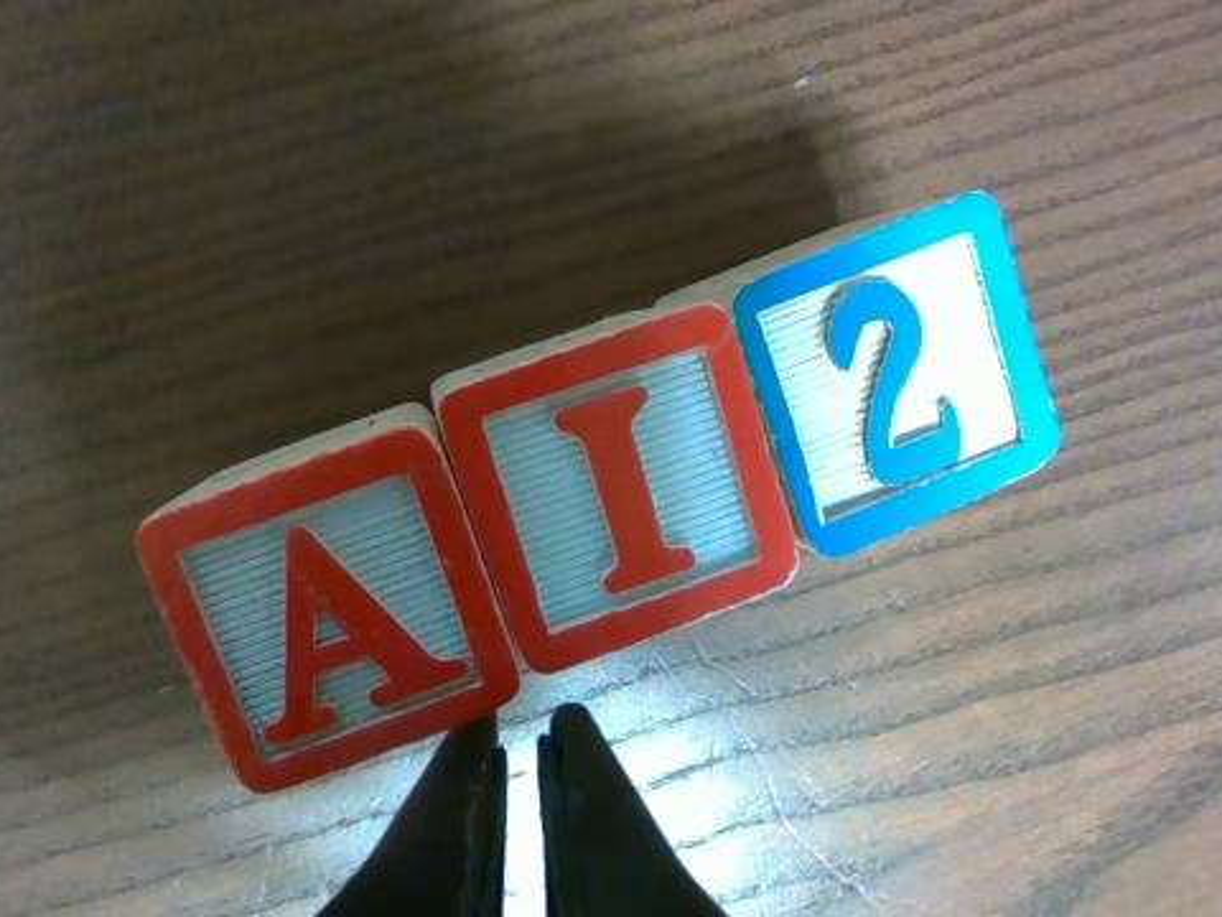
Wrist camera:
> In this image, is the block located at (314, 569) narrower than 51 mm?
a. Yes
b. No
a
> What's the range from the camera to the block located at (314, 569)?
a. 168 mm
b. 78 mm
c. 36 mm
b
> Compute the norm of the vector from the block located at (314, 569) to the cube located at (879, 309).
a. 32 mm
b. 17 mm
c. 61 mm
c
